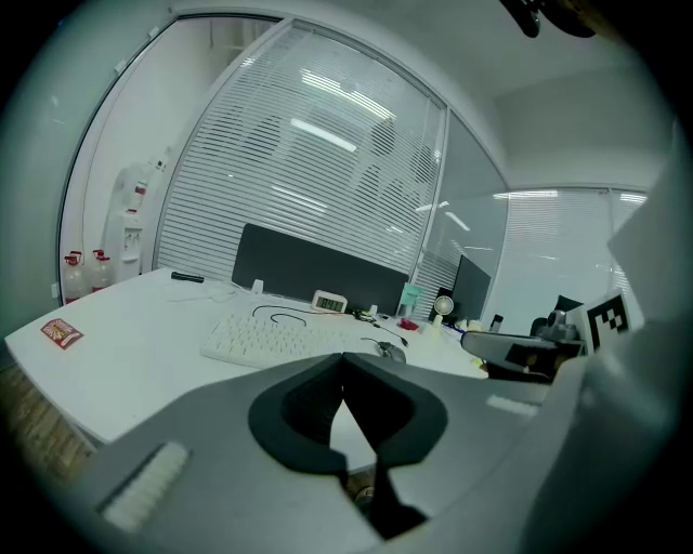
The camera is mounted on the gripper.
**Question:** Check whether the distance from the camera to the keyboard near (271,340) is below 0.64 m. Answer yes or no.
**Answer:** Yes

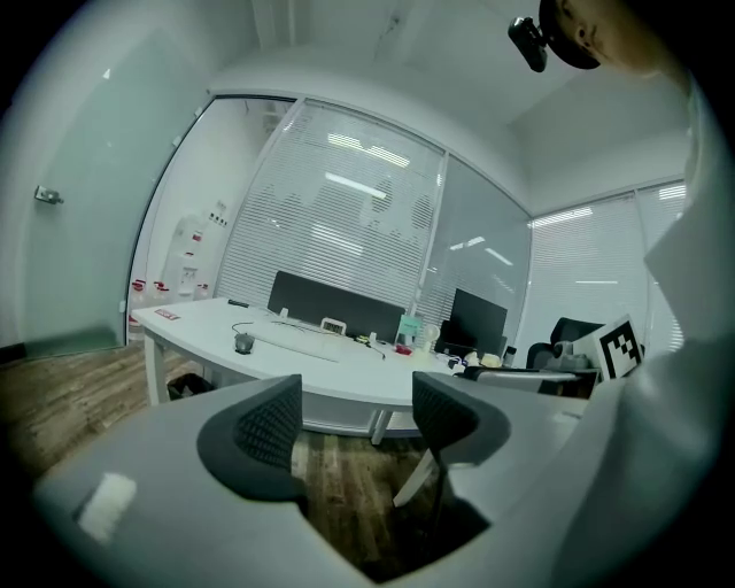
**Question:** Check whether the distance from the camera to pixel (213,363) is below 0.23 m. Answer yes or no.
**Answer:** No

